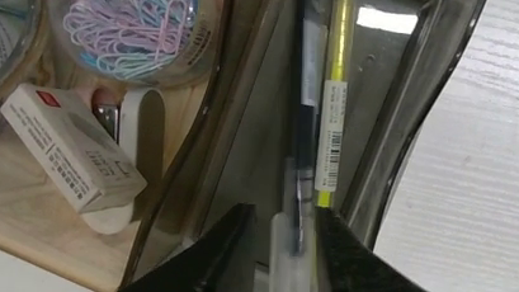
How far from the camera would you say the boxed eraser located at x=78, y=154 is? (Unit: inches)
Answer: Approximately 7.2 inches.
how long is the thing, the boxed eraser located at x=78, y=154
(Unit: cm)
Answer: Approximately 5.9 centimeters.
